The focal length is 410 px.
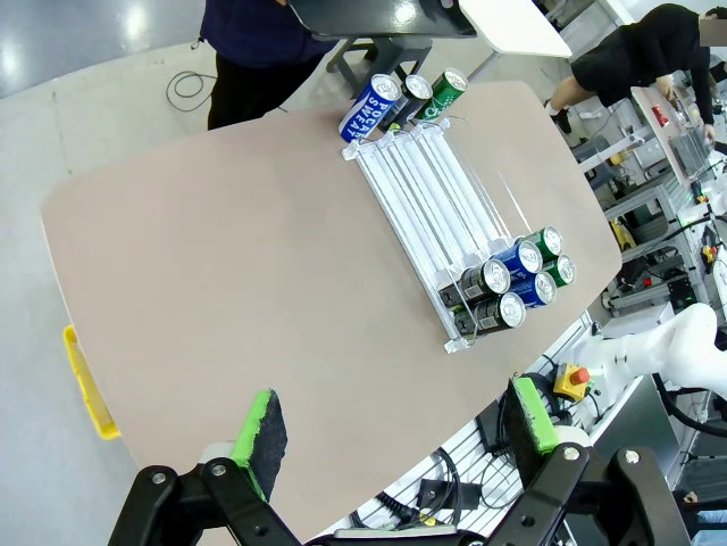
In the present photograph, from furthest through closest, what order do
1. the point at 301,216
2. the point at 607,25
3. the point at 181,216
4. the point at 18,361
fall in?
the point at 607,25 → the point at 18,361 → the point at 301,216 → the point at 181,216

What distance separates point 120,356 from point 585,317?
3.719ft

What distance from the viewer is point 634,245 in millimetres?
2366

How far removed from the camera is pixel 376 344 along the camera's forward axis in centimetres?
60.6

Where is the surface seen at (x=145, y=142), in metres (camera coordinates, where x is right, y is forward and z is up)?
(-0.847, 1.395, 0.528)

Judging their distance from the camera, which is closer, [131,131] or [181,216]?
[181,216]

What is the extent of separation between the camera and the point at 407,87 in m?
0.62

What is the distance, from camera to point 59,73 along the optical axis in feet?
4.19

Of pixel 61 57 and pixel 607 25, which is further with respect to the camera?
pixel 607 25

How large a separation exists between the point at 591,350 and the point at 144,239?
1.05m

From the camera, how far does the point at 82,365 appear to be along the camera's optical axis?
1003mm

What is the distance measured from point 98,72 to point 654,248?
9.940 feet

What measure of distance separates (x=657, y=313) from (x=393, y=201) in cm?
207.9

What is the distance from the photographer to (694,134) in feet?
5.72

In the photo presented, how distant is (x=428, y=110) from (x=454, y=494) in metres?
0.74

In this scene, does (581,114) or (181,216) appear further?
(581,114)

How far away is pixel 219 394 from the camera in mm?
492

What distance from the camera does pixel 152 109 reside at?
1439mm

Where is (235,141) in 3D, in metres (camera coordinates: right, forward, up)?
(-0.196, 0.592, 0.211)

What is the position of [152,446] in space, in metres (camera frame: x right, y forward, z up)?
(-0.261, 0.436, -0.208)

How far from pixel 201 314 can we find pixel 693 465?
3749 mm

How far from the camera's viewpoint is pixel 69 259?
0.45 metres

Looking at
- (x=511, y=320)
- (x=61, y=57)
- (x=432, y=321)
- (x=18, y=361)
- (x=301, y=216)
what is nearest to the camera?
(x=511, y=320)
